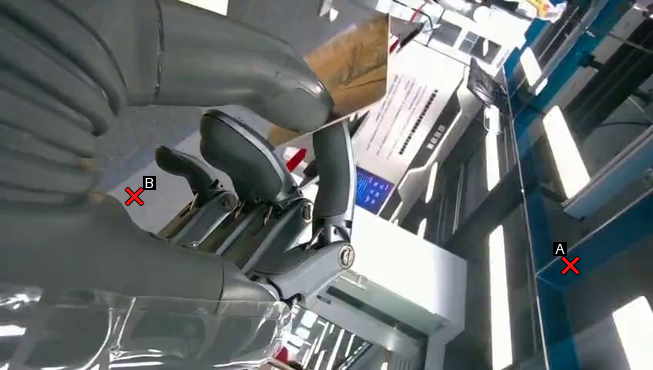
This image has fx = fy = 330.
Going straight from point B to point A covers 9.3 ft.
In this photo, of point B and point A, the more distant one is point A.
